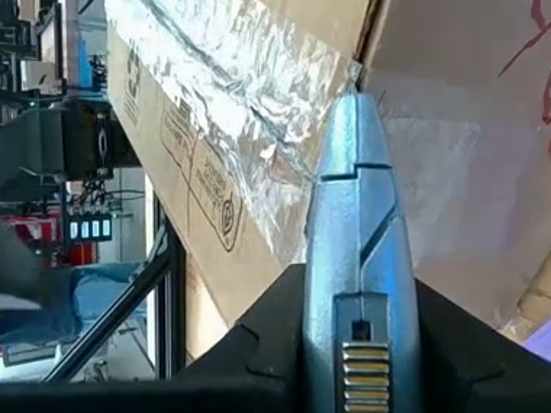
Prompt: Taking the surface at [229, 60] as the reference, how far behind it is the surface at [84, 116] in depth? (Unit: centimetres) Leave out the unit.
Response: 37.4

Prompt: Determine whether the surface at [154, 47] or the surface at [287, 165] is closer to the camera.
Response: surface at [287, 165]

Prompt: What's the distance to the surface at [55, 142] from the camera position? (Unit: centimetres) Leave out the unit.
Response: 51.2

